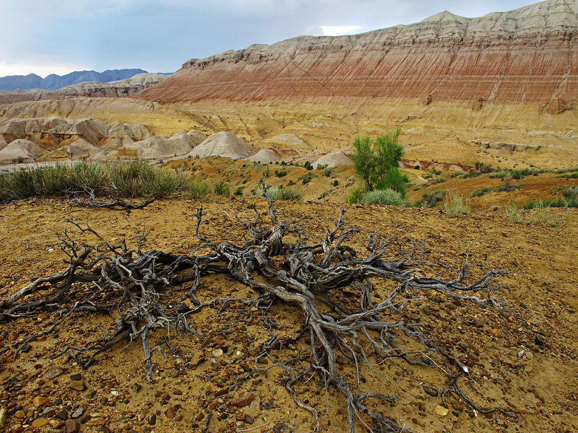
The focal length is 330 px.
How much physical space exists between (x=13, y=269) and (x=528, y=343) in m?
5.68

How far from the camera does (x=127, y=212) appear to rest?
605 centimetres

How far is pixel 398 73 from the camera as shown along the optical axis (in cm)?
6531

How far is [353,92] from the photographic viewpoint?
65.6 meters

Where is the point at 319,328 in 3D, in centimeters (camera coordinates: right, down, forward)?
(23, 86, 251)

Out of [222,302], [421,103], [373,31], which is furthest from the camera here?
[373,31]

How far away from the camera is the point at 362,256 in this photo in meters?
4.59

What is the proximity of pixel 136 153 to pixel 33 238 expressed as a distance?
40.1 m

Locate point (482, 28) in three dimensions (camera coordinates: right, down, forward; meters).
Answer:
(38.73, -37.67, 65.50)

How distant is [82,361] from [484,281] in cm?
327

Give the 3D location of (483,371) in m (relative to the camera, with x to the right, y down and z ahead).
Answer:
(1.72, 1.37, 2.89)

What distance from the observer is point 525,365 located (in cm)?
301

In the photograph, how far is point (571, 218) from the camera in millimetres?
6949

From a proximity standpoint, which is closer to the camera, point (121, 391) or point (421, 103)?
point (121, 391)

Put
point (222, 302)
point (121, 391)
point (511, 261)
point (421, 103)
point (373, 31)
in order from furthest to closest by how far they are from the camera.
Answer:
1. point (373, 31)
2. point (421, 103)
3. point (511, 261)
4. point (222, 302)
5. point (121, 391)

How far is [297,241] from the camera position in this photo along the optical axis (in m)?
4.79

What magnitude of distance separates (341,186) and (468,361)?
17.6 meters

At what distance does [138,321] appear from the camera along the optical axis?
2830mm

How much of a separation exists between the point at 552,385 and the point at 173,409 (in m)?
3.13

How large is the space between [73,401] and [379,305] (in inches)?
86.3

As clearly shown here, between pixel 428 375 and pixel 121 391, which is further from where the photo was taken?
pixel 428 375

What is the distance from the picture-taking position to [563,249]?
5.39 metres

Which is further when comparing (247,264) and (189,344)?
(247,264)
